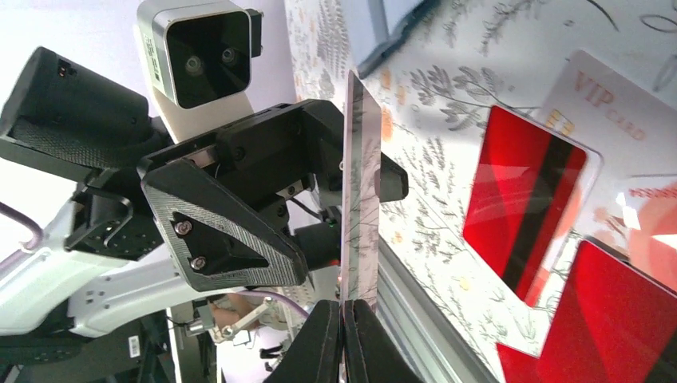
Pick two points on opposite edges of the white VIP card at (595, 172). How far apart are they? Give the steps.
Real span ≈ 5.6 cm
Edges: (575, 229), (629, 80)
Apparent span = √((629 - 575)² + (229 - 80)²) = 158 px
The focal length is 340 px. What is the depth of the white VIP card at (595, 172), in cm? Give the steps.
Distance = focal length × real span / apparent span = 340 × 5.6 / 158 = 12.1 cm
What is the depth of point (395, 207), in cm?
30.4
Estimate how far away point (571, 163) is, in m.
0.130
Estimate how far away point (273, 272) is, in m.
0.144
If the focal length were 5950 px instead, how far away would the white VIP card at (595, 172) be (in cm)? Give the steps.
Distance = focal length × real span / apparent span = 5950 × 5.6 / 158 = 210.9 cm
